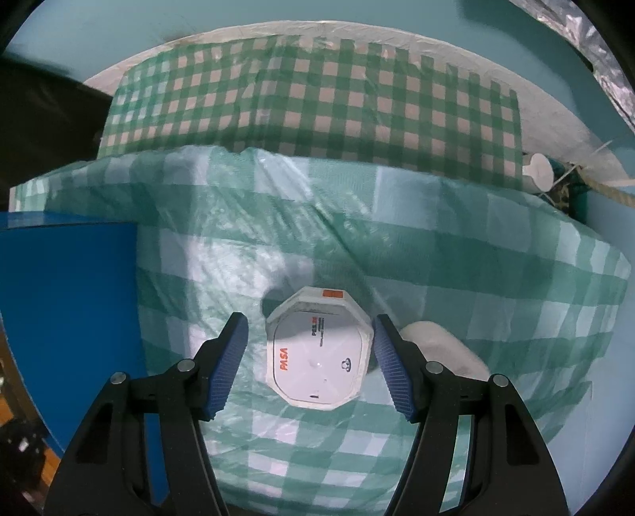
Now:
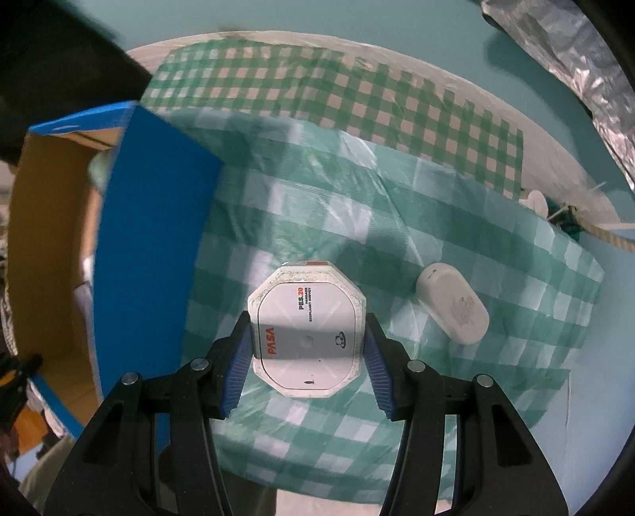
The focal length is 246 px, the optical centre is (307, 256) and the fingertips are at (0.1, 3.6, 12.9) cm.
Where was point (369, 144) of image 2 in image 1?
[299, 163]
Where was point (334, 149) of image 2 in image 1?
[249, 181]
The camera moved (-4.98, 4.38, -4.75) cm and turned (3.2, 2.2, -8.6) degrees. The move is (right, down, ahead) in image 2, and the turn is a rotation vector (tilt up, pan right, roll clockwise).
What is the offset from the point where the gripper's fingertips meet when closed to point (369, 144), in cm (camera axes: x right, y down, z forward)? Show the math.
Match in image 1: (299, 163)
Lens distortion: too large to triangulate
Depth by eye ≈ 17.0 cm
Right of the camera ≈ 4.8 cm
Down from the camera ≈ -8.6 cm
Offset = (right, down, depth) − fingertips = (4.8, -8.6, 17.0) − (0.1, 3.6, 12.9) = (4.7, -12.2, 4.1) cm
If I closed now, would that point be between the fingertips? no
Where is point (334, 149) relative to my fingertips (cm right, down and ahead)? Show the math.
Match in image 1: (249, 181)
Lens distortion: small
Without the rotation = (249, 181) rotated by (-3.2, -2.2, 8.6) degrees = (251, 187)
Disparity in x = 251 − 334 = -83 px
Pixels from centre = 251 − 307 = -56 px
Depth = (focal length × move right − pixels from centre × move ahead) ÷ disparity = (246 × (-4.98) − (-56) × (-4.75)) ÷ (-83) = (-1225.08 − 266) ÷ (-83) = -1491.08 ÷ (-83) = 18.0 cm
Right of the camera ≈ 2.2 cm
Down from the camera ≈ -8.5 cm
Offset = (right, down, depth) − fingertips = (2.2, -8.5, 18.0) − (0.1, 3.6, 12.9) = (2.1, -12.1, 5.1) cm
If I closed now, would that point be between the fingertips? no
